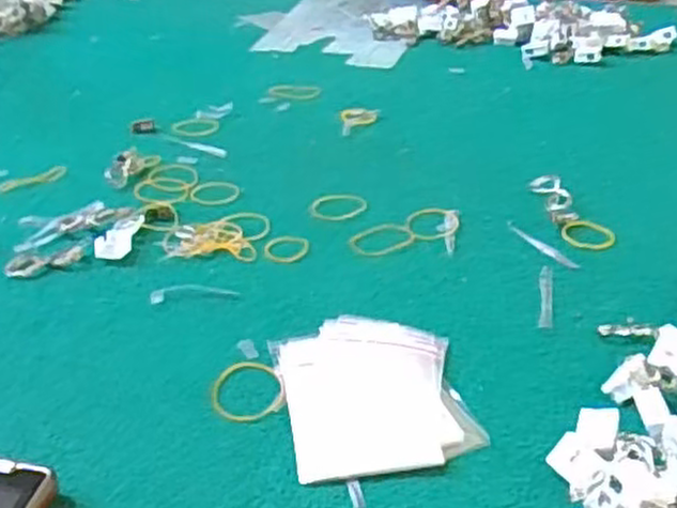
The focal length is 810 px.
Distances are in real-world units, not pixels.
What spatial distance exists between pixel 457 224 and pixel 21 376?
0.32 m

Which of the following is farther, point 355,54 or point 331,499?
point 355,54

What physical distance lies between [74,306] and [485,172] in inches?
13.85

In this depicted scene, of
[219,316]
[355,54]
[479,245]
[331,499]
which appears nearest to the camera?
[331,499]

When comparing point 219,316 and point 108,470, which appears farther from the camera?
point 219,316

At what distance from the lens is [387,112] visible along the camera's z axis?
0.78 meters

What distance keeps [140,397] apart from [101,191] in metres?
0.25

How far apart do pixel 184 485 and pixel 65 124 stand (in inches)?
17.94

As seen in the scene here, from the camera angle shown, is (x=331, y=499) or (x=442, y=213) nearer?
(x=331, y=499)

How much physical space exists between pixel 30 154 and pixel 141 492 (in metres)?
0.40

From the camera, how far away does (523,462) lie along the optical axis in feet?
1.35

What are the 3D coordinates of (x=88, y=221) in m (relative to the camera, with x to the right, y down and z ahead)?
(-0.182, -0.023, 0.594)

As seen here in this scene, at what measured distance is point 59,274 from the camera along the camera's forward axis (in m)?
0.55

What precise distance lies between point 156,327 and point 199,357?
4.3cm

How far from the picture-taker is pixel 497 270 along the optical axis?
556 mm

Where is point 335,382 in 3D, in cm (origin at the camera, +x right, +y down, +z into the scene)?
(-0.2, 7.2, 45.5)

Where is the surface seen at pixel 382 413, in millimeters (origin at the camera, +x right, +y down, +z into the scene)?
(24, 86, 436)

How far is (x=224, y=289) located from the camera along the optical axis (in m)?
0.54

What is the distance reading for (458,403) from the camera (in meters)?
0.44

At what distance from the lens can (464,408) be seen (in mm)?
443

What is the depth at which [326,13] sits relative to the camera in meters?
1.04

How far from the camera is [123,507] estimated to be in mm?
389

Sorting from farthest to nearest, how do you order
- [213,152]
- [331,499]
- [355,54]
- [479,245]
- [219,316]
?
[355,54], [213,152], [479,245], [219,316], [331,499]
